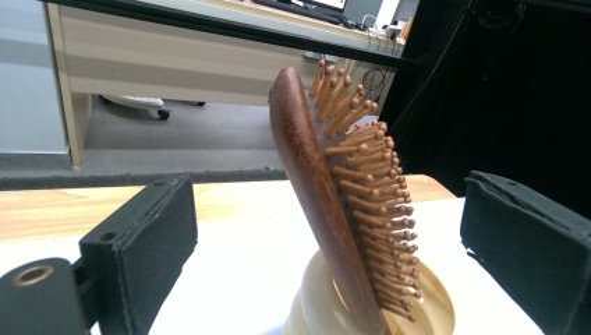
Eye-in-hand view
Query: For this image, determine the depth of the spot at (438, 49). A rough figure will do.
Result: Roughly 123 cm from the viewpoint.
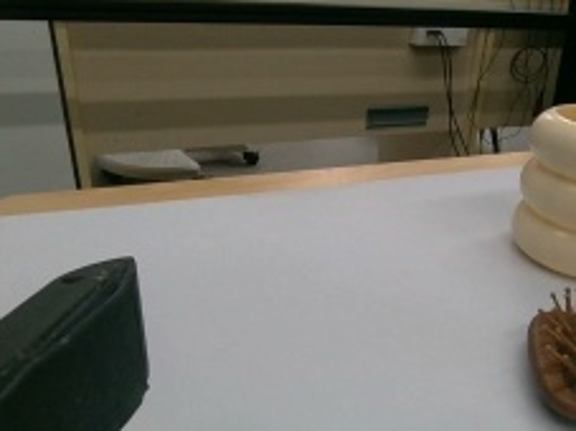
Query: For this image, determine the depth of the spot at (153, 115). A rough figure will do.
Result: Roughly 146 cm from the viewpoint.
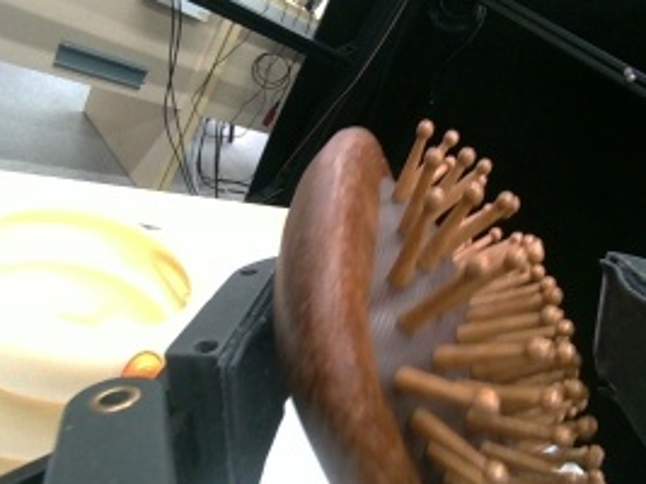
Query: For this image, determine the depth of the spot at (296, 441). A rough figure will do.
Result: Roughly 33 cm from the viewpoint.
